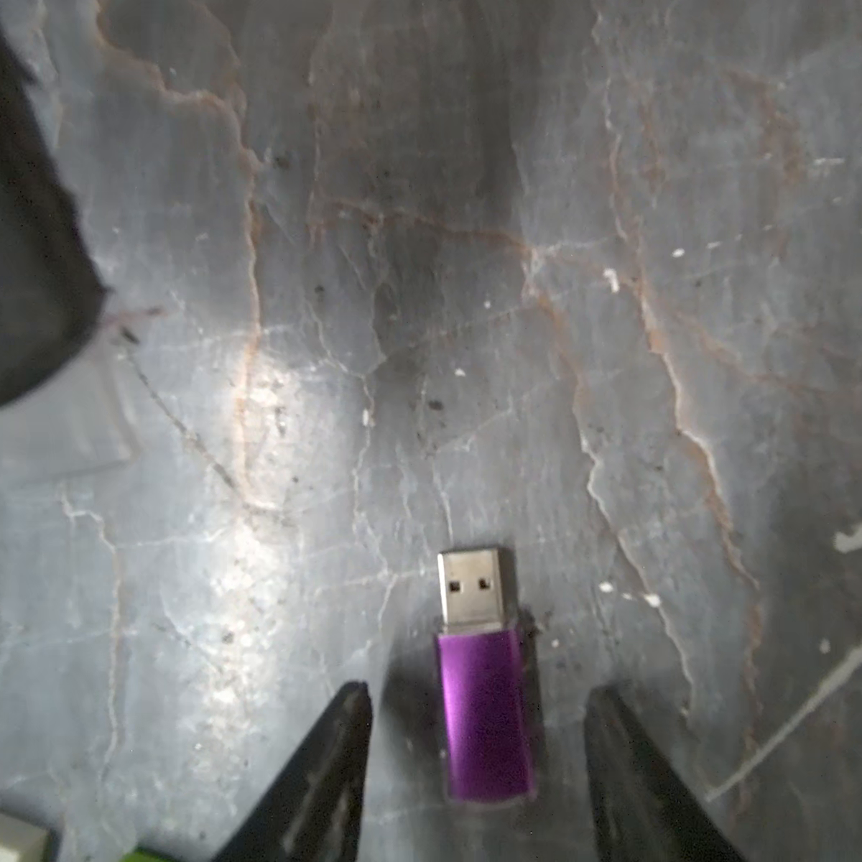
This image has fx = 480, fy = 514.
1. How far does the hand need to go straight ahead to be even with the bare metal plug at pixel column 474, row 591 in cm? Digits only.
1.1
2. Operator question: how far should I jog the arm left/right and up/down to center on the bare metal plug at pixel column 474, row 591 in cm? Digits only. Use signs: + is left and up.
(0.3, 1.8)
